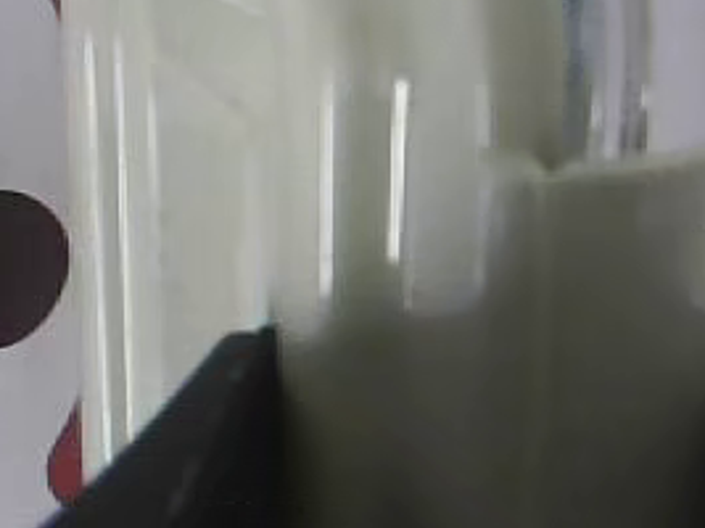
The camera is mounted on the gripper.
Prompt: What distance is point 101,291 from the camera at (cm)? Leave out the unit.
Response: 16.2

Prompt: Tell me how far into the scene point 268,51 sits, measured from the camera. Answer in cm. Leave out the unit.
Response: 11.1

Prompt: Estimate depth: point 378,59. Answer in cm. Leave out the unit.
Response: 9.6

Prompt: Can you estimate how far point 188,228 is from point 101,291 (cm)? Leave out the unit.
Response: 2.9

Prompt: What is the depth value of point 421,141 (cm)? Leave out the unit.
Response: 9.5

Prompt: Say how far point 421,141 is from point 378,59. Answer in cm. Leave out the unit.
Response: 0.7

Prompt: How far is point 299,289 from where the picture was taken (cm)? Leave out the unit.
Response: 10.6

Prompt: From the camera, how far is point 397,402 (cm)? Leave out the unit.
Response: 10.1

